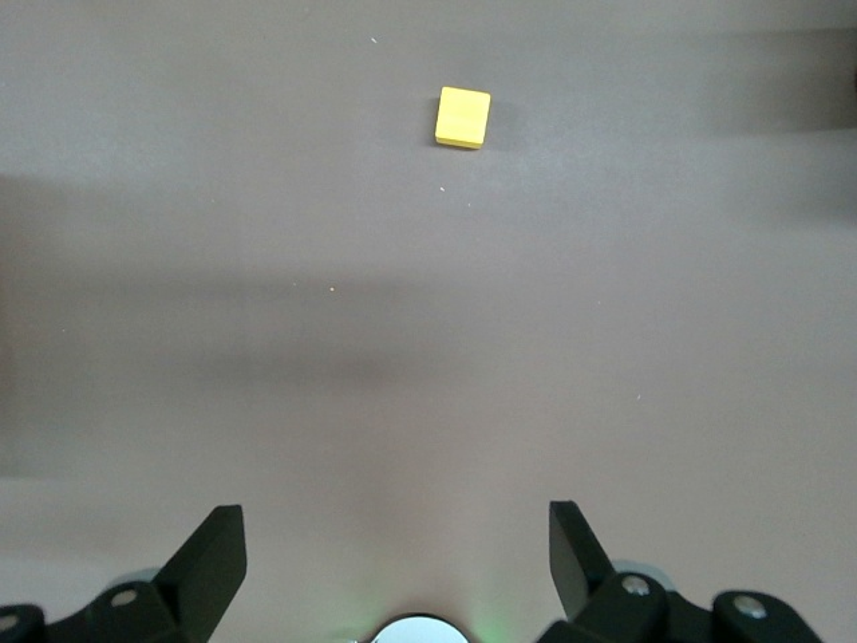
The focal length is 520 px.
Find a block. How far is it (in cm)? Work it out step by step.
Pixel: (462, 117)
Endpoints: (457, 148), (466, 89)
Apparent size = sqrt((466 - 457)^2 + (148 - 89)^2) = 60 px
Real size ≈ 5.8 cm
Depth = focal length * real size / apparent size = 520 * 5.8 / 60 = 50.3 cm
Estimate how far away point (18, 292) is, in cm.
63.3
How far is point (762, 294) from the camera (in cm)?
58.9
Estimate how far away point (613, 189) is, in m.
0.574
